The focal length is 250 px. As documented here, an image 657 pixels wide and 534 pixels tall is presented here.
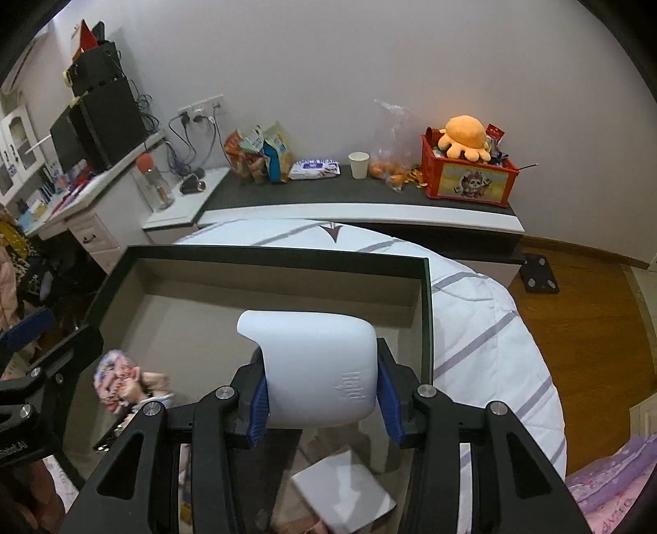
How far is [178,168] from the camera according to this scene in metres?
1.004

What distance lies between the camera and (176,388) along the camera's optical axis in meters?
0.168

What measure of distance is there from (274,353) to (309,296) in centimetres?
11.3

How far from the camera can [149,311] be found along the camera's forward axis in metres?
0.220

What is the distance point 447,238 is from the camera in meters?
0.764

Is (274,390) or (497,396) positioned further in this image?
(497,396)

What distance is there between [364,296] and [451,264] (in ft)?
0.336

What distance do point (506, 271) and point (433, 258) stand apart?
0.807m

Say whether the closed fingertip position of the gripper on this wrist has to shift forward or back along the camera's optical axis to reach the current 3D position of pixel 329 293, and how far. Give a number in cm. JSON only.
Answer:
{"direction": "forward", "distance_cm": 6.0}

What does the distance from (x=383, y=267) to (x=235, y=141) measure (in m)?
0.957

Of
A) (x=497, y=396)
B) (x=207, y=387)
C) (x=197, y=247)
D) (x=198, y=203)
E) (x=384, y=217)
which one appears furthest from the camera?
(x=198, y=203)

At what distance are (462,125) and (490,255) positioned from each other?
448mm

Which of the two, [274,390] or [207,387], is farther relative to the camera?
[207,387]

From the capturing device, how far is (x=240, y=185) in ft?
3.146

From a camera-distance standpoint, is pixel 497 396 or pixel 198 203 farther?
pixel 198 203

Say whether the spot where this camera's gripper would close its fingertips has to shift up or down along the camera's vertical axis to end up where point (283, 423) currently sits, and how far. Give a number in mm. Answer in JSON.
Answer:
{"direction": "down", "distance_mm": 22}

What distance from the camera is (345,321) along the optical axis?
3.70 inches

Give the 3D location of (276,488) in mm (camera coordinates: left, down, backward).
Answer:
(29, 128, -116)

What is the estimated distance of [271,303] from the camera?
0.679ft

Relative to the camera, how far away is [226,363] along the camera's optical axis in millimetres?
180

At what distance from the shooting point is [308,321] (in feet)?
0.305

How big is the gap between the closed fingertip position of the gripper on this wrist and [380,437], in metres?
0.072

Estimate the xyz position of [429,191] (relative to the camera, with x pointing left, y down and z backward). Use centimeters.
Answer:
(-36.1, -30.7, -77.7)

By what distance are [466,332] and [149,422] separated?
201 millimetres

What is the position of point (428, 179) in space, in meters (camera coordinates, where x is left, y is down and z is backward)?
(-0.364, -0.352, -0.775)

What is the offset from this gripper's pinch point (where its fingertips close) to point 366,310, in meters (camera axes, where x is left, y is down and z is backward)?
(-0.031, -0.014, -0.061)

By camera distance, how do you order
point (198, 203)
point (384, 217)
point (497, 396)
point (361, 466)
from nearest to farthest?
point (361, 466), point (497, 396), point (384, 217), point (198, 203)
